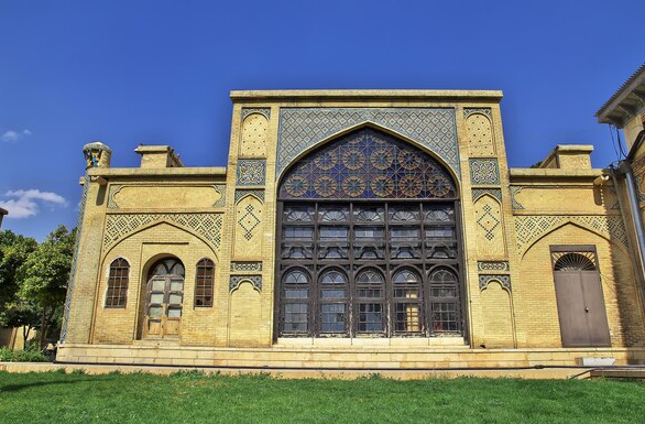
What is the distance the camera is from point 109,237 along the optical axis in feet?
44.3

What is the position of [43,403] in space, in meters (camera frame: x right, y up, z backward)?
(-4.15, -2.85, -7.86)

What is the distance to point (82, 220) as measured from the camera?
44.9 feet

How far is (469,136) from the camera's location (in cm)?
1395

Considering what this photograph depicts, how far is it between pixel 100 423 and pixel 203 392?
2.34 meters

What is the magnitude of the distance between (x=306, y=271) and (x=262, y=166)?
2971 mm

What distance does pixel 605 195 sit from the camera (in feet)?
43.9

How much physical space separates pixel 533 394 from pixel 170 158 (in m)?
11.0

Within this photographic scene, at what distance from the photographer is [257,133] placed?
46.2 feet

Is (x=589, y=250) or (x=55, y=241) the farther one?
(x=55, y=241)

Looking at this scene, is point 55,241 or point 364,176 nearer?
point 364,176

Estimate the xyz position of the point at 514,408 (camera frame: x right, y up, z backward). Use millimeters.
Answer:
(2841, -2896, -7714)

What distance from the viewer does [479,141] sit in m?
13.9

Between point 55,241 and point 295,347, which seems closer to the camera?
point 295,347

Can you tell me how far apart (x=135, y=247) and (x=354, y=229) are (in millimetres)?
5593

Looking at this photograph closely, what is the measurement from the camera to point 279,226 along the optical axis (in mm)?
13385

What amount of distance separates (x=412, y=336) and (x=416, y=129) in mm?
5388

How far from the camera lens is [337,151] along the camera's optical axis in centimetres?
1400

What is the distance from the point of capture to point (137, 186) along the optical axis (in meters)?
13.8

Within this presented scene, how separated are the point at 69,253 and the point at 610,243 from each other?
1496cm

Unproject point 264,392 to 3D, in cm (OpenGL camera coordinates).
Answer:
(-98, -306, -889)
